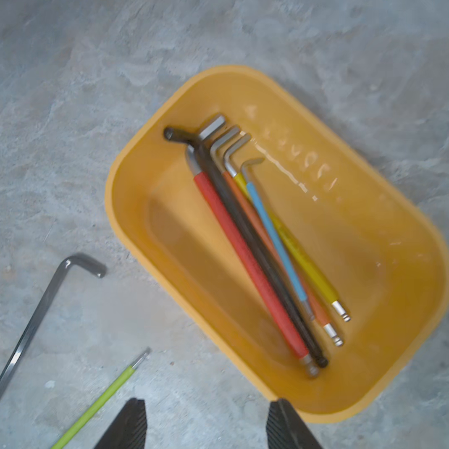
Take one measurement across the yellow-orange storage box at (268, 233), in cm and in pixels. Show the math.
True size ≈ 24.8 cm
Edges: (148, 120), (406, 363)
Apparent size = √((406 − 148)² + (363 − 120)²) = 354 px
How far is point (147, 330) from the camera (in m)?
0.27
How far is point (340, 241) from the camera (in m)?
0.27
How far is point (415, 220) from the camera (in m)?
0.20
